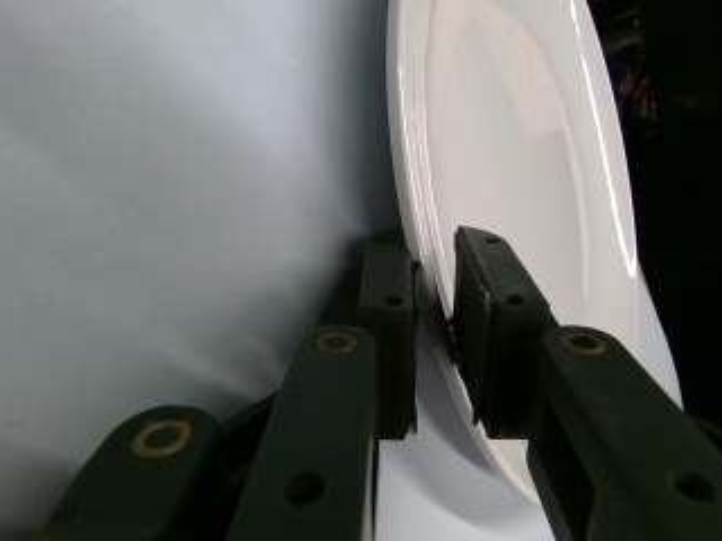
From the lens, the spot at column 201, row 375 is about 72 mm away.
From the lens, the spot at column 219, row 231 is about 76 mm away.
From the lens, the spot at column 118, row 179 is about 65 mm away.
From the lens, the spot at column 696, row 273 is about 1125 mm away.
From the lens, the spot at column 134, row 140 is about 67 mm away.
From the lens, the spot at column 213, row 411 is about 70 mm away.
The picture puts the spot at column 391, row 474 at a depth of 102 mm.
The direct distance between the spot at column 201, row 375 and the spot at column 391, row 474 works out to 50 mm.
